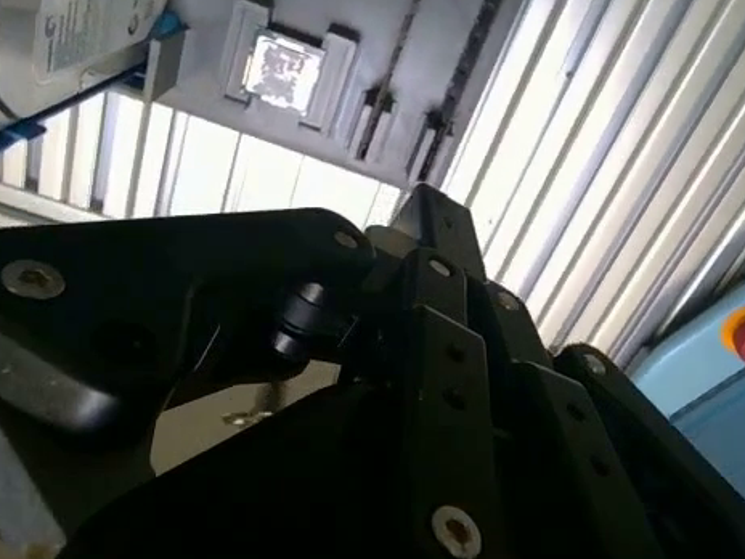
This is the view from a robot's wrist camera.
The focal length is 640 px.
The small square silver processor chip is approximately 37 mm in width.
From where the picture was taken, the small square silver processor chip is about 334 mm away.
